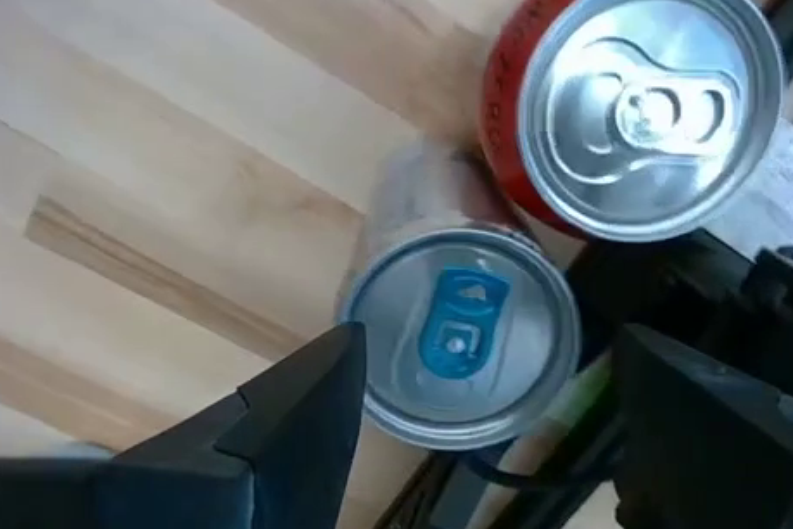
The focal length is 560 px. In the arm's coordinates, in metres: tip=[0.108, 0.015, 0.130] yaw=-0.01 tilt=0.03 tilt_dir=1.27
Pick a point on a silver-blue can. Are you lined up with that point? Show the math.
Silver-blue can: at (460, 336)
Where the gripper would land: (488, 323)
Error right in the image ≈ -0.006 m
Error up in the image ≈ -0.003 m
Image right, in the arm's axes = (cos(yaw), sin(yaw)) = (cos(-0.01), sin(-0.01)) = (1.000, -0.010)
Image up, in the arm's axes = (-sin(yaw), cos(yaw)) = (0.010, 1.000)
Move = error right * image right + error up * image up = -0.006 * (1.000, -0.010) + (-0.003) * (0.010, 1.000) = (-0.006, -0.003) m
Goal = tip + move = (0.108, 0.015) + (-0.006, -0.003) = (0.102, 0.012) m
Length of the move = sqrt((-0.006)^2 + (-0.003)^2) = 0.007 m
Lined up (within 0.02 m)? 0.007 < 0.02, so yes
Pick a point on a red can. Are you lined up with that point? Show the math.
Red can: at (636, 95)
Where the gripper would land: (488, 323)
Error right in the image ≈ 0.030 m
Error up in the image ≈ 0.046 m
Image right, in the arm's axes = (cos(yaw), sin(yaw)) = (cos(-0.01), sin(-0.01)) = (1.000, -0.010)
Image up, in the arm's axes = (-sin(yaw), cos(yaw)) = (0.010, 1.000)
Move = error right * image right + error up * image up = 0.030 * (1.000, -0.010) + 0.046 * (0.010, 1.000) = (0.030, 0.046) m
Goal = tip + move = (0.108, 0.015) + (0.030, 0.046) = (0.138, 0.061) m
Length of the move = sqrt(0.030^2 + 0.046^2) = 0.055 m
Lined up (within 0.02 m)? 0.055 >= 0.02, so no
